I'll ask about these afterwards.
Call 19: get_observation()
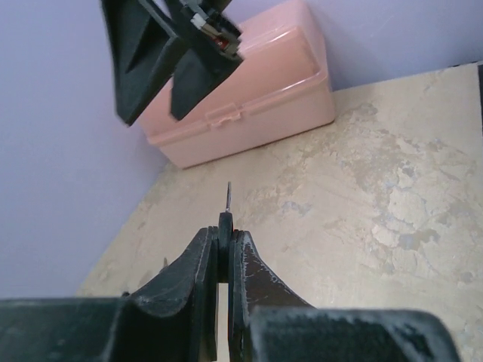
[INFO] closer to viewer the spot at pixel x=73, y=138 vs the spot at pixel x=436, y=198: the spot at pixel x=436, y=198
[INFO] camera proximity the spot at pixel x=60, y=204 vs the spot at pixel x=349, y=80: the spot at pixel x=60, y=204
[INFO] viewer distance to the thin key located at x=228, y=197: 63.0 centimetres
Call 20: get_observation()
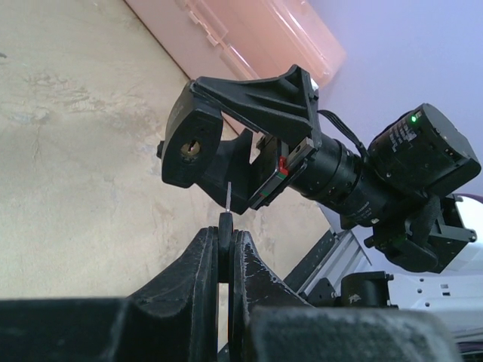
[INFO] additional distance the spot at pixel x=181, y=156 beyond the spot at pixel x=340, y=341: 17.1 centimetres
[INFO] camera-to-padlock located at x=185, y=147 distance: 19.8 centimetres
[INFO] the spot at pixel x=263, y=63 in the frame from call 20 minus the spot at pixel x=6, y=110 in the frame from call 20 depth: 17.5 centimetres
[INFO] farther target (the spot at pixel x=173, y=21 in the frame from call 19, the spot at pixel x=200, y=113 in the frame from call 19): the spot at pixel x=200, y=113 in the frame from call 19
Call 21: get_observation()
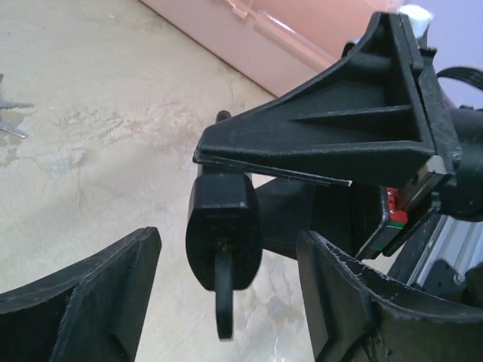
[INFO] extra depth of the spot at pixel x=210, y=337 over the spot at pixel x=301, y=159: 20.0 centimetres
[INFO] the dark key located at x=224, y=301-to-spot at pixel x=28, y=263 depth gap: 18.4 centimetres
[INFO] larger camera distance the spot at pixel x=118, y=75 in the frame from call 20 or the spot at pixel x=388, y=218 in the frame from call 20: the spot at pixel x=118, y=75 in the frame from call 20
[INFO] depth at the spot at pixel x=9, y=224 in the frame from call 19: 58.9 centimetres
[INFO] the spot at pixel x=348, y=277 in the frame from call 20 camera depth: 46.5 centimetres
